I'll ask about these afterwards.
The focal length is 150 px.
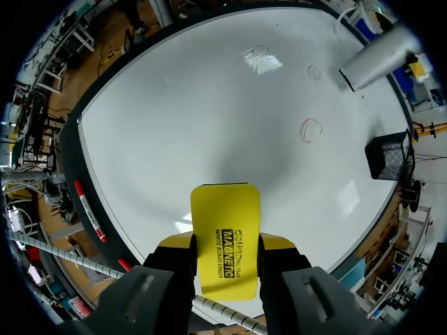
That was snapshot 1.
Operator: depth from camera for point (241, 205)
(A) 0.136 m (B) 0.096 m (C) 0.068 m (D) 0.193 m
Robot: (B) 0.096 m
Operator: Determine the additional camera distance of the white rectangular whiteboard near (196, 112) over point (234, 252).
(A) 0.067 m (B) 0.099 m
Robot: (B) 0.099 m
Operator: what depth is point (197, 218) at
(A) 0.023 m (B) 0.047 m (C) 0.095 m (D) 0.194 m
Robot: (C) 0.095 m
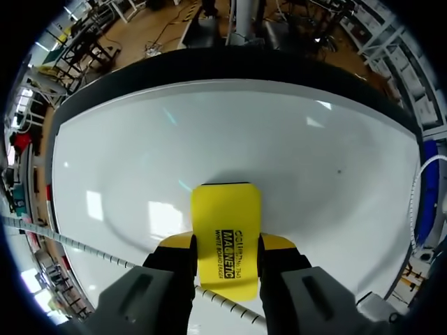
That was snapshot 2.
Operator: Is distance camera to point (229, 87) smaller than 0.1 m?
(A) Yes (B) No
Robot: (B) No
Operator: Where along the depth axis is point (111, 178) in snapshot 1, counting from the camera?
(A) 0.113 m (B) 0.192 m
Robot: (B) 0.192 m
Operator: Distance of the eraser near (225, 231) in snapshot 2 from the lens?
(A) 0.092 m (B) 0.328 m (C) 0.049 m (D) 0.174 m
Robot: (A) 0.092 m
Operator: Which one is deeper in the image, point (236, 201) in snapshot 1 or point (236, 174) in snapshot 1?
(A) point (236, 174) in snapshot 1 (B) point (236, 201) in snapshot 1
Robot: (A) point (236, 174) in snapshot 1
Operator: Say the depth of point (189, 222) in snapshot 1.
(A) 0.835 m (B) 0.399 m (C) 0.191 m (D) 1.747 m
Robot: (C) 0.191 m
